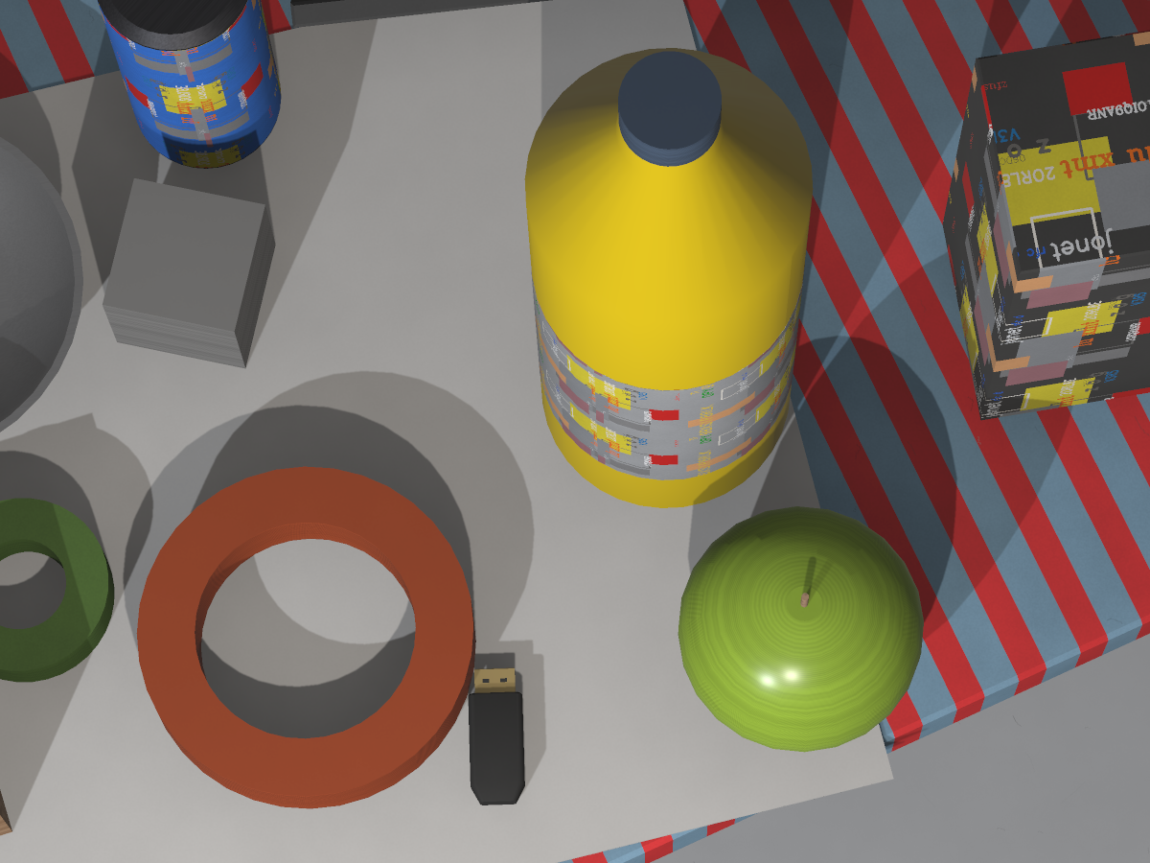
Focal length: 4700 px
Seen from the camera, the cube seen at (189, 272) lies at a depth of 1.62 m.
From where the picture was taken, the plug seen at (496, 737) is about 1.62 m away.
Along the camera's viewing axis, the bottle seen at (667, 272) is 1.41 m out.
